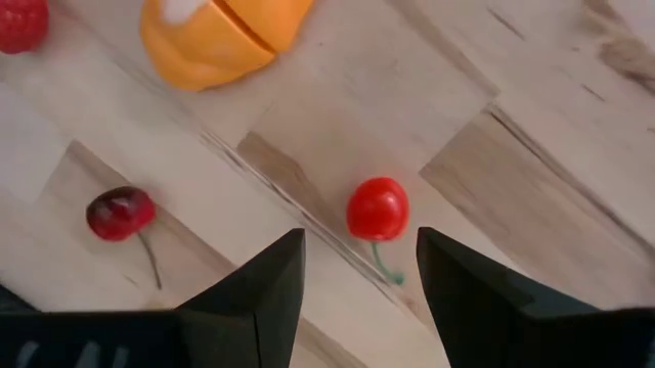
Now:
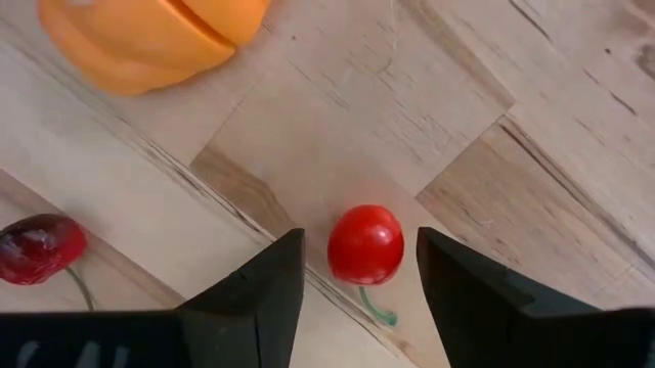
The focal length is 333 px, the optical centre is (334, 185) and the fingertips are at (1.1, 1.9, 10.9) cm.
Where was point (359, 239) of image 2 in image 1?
[372, 204]
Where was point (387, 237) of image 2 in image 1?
[395, 202]
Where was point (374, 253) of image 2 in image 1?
[384, 214]
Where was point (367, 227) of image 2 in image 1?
[379, 194]
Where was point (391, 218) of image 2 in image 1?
[398, 187]
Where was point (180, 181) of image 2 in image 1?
[228, 160]
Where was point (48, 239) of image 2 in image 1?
[129, 206]
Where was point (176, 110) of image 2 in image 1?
[227, 104]
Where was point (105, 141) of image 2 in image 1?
[172, 129]
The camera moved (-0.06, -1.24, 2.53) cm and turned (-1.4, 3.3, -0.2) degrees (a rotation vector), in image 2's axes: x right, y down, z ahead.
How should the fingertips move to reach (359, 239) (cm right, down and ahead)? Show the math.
Match in image 1: (372, 204)
Lens distortion: small
Without the rotation = (372, 204) rotated by (1.4, -3.3, 0.2) degrees = (353, 196)
Parallax in y = 196 - 239 = -43 px
Pixels from centre = 196 - 185 = 11 px
Depth = (focal length * move down - pixels from centre * move ahead) / parallax = (333 * (-1.24) - 11 * 2.53) / (-43) = (-412.92 - 27.83) / (-43) = -440.75 / (-43) = 10.2 cm
Right of the camera = (x - centre x) * depth / focal length = (359 - 334) * 10.2 / 333 = 0.8 cm
Down from the camera = (y - centre y) * depth / focal length = (239 - 185) * 10.2 / 333 = 1.7 cm
From the fingertips = (right, down, depth) - fingertips = (0.8, 1.7, 10.2) - (1.1, 1.9, 10.9) = (-0.3, -0.2, -0.7) cm
If I closed now, would that point be between the fingertips? yes
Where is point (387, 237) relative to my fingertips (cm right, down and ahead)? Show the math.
Match in image 1: (395, 202)
Lens distortion: small
Without the rotation = (395, 202) rotated by (1.4, -3.3, 0.2) degrees = (375, 194)
Parallax in y = 194 - 237 = -43 px
Pixels from centre = 194 - 185 = 9 px
Depth = (focal length * move down - pixels from centre * move ahead) / parallax = (333 * (-1.24) - 9 * 2.53) / (-43) = (-412.92 - 22.77) / (-43) = -435.69 / (-43) = 10.1 cm
Right of the camera = (x - centre x) * depth / focal length = (387 - 334) * 10.1 / 333 = 1.6 cm
Down from the camera = (y - centre y) * depth / focal length = (237 - 185) * 10.1 / 333 = 1.6 cm
From the fingertips = (right, down, depth) - fingertips = (1.6, 1.6, 10.1) - (1.1, 1.9, 10.9) = (0.5, -0.3, -0.8) cm
If I closed now, would that point be between the fingertips? yes
